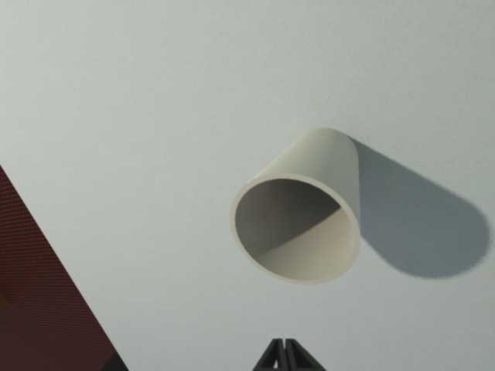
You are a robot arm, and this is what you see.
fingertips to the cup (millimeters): 129
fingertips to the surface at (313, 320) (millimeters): 238
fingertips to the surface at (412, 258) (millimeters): 189
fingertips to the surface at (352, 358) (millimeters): 267
